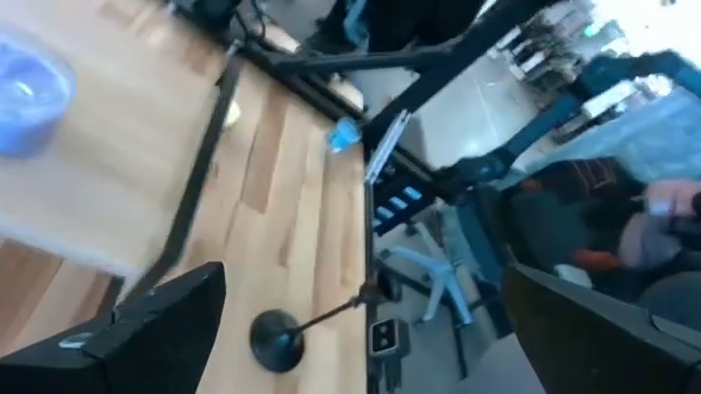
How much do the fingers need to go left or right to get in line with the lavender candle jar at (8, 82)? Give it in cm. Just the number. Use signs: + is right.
-17
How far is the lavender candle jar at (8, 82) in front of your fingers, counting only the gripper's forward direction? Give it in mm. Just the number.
102
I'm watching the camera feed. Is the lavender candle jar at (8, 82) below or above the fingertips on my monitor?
above
